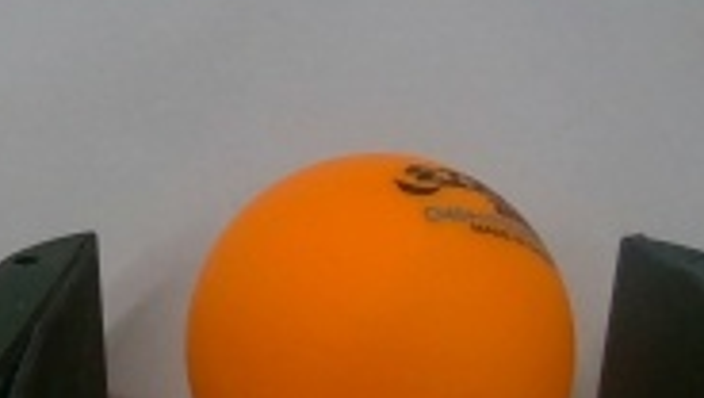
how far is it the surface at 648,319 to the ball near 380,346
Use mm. Going straight from the surface at 648,319 to the ball near 380,346 covers 32 mm.
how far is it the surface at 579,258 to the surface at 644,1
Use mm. Going straight from the surface at 579,258 to the surface at 644,1 covers 56 mm.
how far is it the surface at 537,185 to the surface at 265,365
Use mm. Going straight from the surface at 537,185 to the surface at 265,365 covers 65 mm.
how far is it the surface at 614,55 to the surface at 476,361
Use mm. Going straight from the surface at 614,55 to the surface at 476,361 covers 86 mm.
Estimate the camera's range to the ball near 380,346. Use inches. The distance from the camera to the ball near 380,346 is 2.9 in.
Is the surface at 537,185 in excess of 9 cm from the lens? Yep
